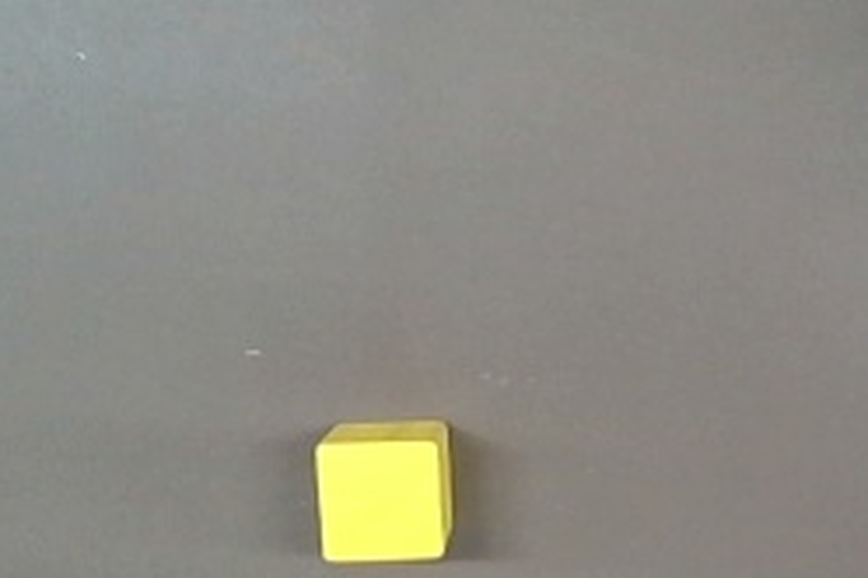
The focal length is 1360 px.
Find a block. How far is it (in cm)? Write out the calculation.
Position in the image: (383, 474)
Endpoints: (383, 425), (383, 562)
Span in the image = 562 - 425 = 137 px
Actual span ~ 5.5 cm
Distance from the camera = focal length * actual span / span in the image = 1360 * 5.5 / 137 = 54.6 cm
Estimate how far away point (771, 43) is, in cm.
56.5
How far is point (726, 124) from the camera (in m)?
0.571
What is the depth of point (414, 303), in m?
0.586
